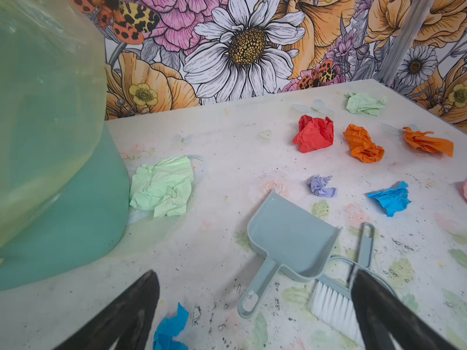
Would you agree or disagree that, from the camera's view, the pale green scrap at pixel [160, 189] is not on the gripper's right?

agree

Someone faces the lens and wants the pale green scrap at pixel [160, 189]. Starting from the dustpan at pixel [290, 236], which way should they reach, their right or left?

right

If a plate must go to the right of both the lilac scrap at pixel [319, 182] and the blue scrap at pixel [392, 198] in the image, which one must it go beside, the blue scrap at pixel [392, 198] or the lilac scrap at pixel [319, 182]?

the blue scrap

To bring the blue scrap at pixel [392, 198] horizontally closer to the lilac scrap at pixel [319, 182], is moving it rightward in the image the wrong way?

yes

